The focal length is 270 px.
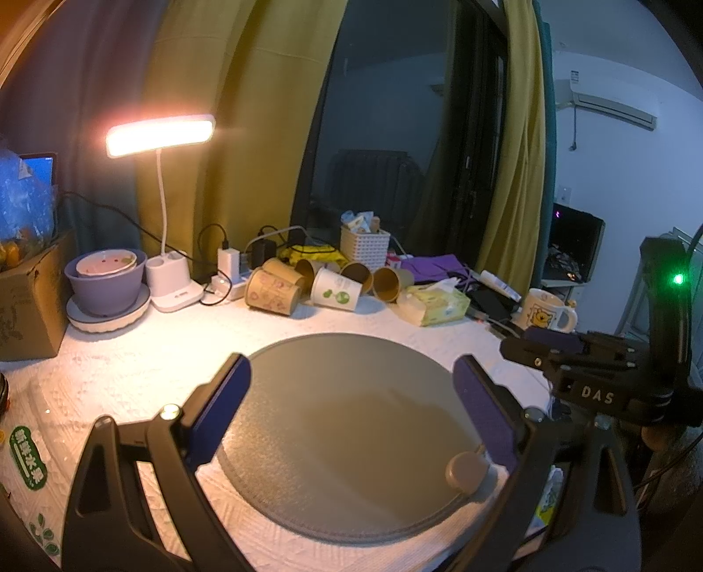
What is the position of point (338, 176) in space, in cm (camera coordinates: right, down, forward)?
(-3.3, -31.9, 75.4)

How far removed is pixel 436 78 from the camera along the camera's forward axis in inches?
35.89

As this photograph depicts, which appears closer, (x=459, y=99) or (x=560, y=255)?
(x=459, y=99)

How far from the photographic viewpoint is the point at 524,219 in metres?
1.026

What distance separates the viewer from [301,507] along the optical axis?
162 mm

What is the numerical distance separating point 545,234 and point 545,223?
5.4cm

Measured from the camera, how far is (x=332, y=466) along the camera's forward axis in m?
0.208

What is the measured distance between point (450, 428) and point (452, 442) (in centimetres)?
2.2

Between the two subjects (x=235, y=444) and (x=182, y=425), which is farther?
(x=235, y=444)

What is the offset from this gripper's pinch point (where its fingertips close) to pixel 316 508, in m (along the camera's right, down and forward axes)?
(-0.027, 0.150, 0.034)

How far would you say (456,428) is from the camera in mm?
264

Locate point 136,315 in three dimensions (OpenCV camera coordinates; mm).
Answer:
(-341, 50, 329)

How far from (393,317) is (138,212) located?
528 mm

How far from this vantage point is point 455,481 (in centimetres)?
18.8

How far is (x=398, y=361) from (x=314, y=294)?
19.8 centimetres

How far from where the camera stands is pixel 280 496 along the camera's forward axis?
0.170 meters

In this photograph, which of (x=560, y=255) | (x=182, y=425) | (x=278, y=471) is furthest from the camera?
(x=560, y=255)

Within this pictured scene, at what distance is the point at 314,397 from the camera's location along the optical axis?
29.1 centimetres

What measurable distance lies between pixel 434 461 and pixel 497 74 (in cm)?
148.6

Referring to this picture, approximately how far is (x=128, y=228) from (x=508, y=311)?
82.5cm

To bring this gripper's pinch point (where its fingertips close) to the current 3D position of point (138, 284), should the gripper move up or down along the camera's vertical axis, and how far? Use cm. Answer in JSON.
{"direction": "up", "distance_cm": 3.4}

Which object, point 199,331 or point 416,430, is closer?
point 416,430

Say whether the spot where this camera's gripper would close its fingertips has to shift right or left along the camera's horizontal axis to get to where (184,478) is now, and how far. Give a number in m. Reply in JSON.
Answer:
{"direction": "left", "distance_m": 0.042}

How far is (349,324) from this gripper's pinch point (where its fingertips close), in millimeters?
336

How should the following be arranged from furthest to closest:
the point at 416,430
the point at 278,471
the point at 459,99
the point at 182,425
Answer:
the point at 459,99
the point at 416,430
the point at 278,471
the point at 182,425

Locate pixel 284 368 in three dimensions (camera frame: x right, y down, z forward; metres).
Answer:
(-0.085, 0.109, 0.330)

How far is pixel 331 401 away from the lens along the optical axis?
0.948 feet
